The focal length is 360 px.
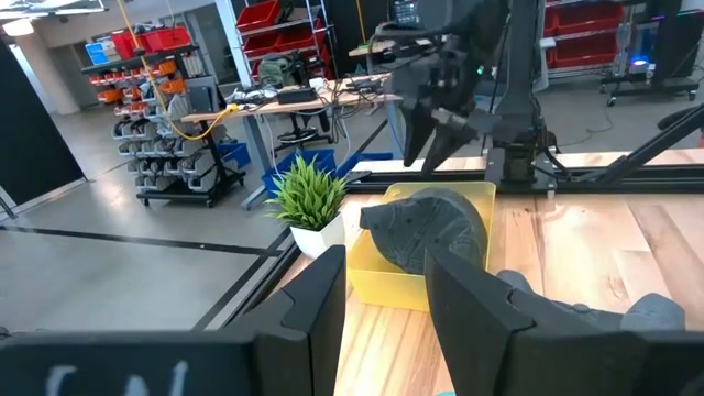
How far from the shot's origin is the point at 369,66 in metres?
4.664

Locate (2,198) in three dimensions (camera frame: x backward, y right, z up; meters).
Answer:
(-3.862, -3.852, 0.036)

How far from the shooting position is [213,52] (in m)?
5.088

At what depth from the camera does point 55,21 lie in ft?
15.884

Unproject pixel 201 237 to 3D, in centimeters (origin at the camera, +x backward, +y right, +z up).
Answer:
(-273.9, -118.0, -27.2)

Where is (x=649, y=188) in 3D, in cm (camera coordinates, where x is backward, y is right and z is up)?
(-61.5, 51.4, 2.3)

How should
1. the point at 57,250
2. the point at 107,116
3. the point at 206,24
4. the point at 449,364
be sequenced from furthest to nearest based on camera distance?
the point at 107,116 > the point at 206,24 > the point at 57,250 > the point at 449,364

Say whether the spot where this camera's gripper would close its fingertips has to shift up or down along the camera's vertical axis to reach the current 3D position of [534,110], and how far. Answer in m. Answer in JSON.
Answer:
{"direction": "up", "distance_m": 0.171}

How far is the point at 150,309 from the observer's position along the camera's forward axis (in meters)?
2.037

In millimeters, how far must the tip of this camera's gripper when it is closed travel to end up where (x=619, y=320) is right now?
428

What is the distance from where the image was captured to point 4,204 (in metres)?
3.874

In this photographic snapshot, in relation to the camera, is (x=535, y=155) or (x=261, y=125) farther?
(x=261, y=125)

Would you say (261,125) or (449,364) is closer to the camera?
(449,364)

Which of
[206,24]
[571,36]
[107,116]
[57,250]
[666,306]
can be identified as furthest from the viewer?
[107,116]

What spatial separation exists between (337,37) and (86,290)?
395.0 cm

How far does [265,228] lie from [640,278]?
8.046 ft

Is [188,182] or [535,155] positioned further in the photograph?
[188,182]

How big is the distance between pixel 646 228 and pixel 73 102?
6.835 meters

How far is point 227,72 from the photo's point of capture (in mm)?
5223

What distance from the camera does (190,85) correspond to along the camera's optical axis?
272.6 cm

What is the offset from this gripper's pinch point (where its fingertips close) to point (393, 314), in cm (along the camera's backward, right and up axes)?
(-37.4, 4.2, -13.3)

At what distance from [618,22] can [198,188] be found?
4.568 meters

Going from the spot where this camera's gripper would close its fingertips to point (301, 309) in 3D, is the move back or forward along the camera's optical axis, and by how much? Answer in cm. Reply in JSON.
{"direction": "back", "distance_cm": 4.3}

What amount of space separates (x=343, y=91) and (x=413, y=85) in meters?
2.070

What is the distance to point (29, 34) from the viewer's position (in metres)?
4.800

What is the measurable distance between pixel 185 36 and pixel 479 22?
3062 mm

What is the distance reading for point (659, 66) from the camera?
11.102 ft
